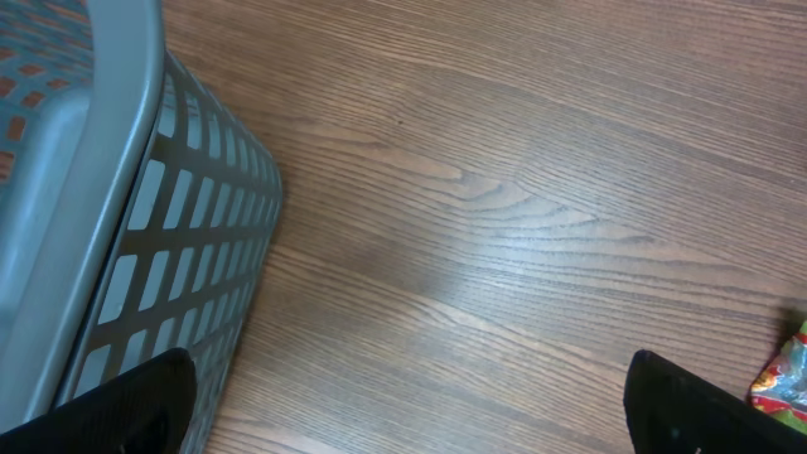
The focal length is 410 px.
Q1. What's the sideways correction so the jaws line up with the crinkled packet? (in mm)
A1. Right by 339 millimeters

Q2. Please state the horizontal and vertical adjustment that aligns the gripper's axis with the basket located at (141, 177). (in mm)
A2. Left by 89 millimeters / up by 27 millimeters

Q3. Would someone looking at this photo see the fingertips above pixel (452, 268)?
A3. No

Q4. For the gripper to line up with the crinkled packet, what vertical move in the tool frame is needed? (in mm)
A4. Down by 217 millimeters

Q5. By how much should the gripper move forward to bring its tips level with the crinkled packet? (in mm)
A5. 198 millimeters

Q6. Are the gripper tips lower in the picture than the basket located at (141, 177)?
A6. Yes

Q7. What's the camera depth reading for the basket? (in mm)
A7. 138 millimeters

